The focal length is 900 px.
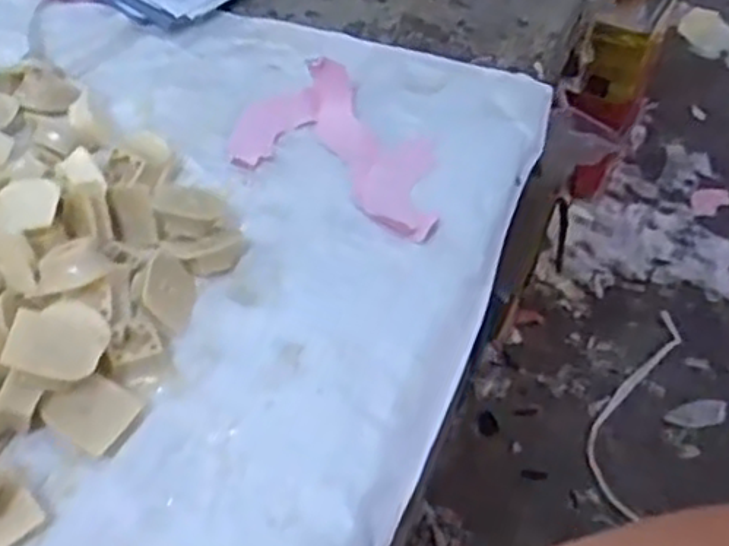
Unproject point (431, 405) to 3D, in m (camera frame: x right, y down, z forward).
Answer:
(0.039, 0.078, 0.547)

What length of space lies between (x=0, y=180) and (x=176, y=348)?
170mm

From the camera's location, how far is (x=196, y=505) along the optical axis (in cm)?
48.3

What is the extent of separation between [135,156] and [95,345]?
0.17 meters

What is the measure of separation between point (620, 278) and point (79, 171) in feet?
3.89

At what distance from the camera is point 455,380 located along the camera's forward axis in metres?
0.56

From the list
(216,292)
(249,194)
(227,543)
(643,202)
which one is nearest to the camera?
(227,543)

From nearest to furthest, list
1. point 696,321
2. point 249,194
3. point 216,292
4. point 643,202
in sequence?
point 216,292 < point 249,194 < point 696,321 < point 643,202

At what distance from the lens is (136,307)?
0.55 meters

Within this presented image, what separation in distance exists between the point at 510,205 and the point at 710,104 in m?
1.47

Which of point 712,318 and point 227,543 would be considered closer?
point 227,543

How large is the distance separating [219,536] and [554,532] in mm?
882

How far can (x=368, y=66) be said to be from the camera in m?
0.77

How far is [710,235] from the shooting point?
1699mm

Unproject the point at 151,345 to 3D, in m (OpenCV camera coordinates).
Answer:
(-0.128, 0.043, 0.535)

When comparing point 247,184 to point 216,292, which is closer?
point 216,292

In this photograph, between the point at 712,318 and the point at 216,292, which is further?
the point at 712,318

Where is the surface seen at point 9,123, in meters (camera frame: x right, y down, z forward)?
(-0.272, -0.114, 0.666)

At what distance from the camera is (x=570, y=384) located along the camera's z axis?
1.43 m

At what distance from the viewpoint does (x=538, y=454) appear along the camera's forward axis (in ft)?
4.41

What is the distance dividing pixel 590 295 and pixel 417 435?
108.9 cm

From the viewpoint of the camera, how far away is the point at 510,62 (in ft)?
2.61

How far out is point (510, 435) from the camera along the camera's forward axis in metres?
1.36
